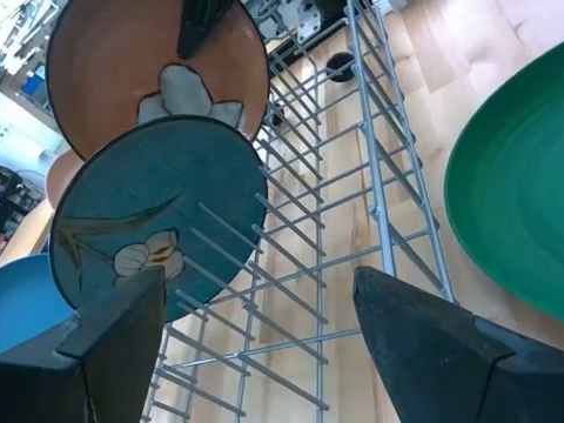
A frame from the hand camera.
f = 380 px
Along the camera's viewing axis, the green plate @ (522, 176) is twenty-nine centimetres out.
I need to move sideways to line up with the green plate, and the move is twenty-two centimetres right.
